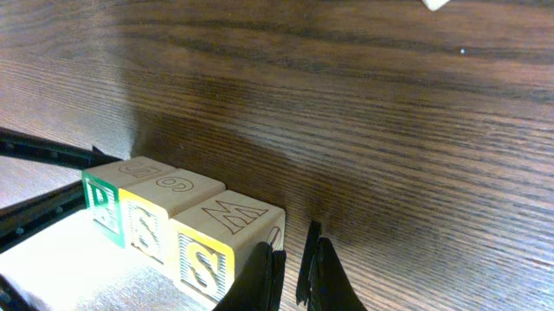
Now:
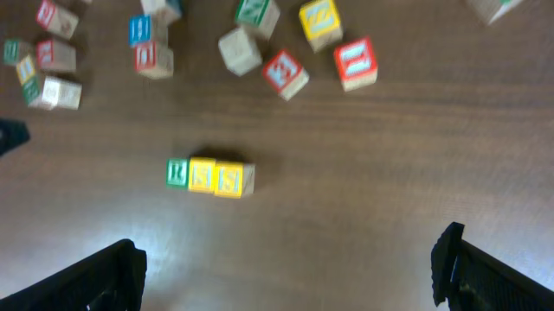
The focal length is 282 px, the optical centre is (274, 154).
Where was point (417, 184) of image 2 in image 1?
out of view
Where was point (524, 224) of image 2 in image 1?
out of view
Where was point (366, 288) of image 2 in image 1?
out of view
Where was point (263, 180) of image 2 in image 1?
hidden
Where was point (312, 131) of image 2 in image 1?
[516, 156]
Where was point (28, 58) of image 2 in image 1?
out of view
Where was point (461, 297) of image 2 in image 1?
on the gripper
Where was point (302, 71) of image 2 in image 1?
out of view
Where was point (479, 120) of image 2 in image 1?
out of view
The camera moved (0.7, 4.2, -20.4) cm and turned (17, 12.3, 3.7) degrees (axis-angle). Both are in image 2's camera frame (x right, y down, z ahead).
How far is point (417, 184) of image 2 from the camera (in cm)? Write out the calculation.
Same point in image 1: out of view, so can't triangulate
Estimated depth: about 25.0 cm
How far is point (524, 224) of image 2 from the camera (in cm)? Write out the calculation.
Same point in image 1: out of view, so can't triangulate
Estimated depth: about 22.5 cm
